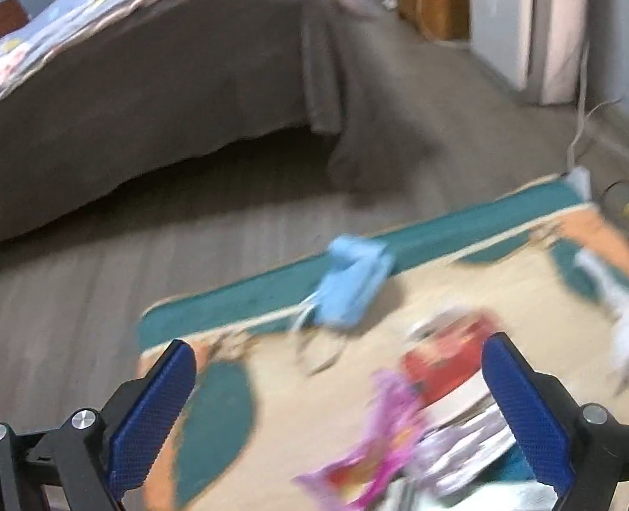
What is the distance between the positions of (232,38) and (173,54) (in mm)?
125

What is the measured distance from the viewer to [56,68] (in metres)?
0.576

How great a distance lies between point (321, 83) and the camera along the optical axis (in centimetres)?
60.4

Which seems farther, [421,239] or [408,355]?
[421,239]

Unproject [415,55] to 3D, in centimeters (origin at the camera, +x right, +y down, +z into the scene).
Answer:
(38.9, -79.1, 123.4)

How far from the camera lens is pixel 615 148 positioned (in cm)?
69.9

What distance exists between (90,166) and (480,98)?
110.4 cm

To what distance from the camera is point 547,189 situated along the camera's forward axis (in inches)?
13.58

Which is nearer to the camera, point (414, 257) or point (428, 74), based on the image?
point (414, 257)

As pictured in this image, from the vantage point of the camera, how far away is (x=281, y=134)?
980 mm

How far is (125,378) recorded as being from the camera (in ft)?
1.895

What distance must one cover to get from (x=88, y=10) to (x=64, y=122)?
10.86 inches

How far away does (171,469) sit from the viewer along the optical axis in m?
0.248

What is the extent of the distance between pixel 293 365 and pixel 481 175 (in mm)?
637

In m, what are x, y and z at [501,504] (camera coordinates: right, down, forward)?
(0.104, 0.147, 0.152)

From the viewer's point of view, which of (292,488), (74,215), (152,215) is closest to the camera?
(292,488)

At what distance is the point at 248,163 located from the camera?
91.0 cm

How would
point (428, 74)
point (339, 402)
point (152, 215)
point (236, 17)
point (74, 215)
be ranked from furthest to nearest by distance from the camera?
point (428, 74) > point (74, 215) > point (152, 215) > point (236, 17) > point (339, 402)

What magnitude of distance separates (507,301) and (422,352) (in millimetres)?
102

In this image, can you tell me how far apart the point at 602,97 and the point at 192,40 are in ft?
3.687

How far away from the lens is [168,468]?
0.814 ft

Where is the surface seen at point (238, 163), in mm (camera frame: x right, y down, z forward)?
(-204, -242, 923)

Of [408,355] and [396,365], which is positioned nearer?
[408,355]
